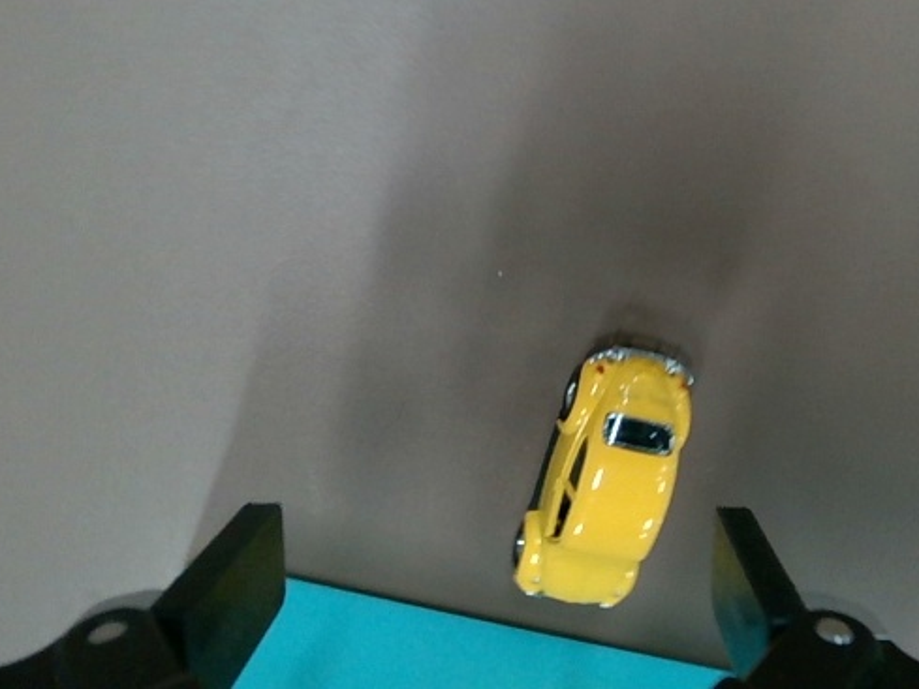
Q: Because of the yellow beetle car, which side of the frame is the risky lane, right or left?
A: Right
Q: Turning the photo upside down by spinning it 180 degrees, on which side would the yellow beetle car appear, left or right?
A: Left
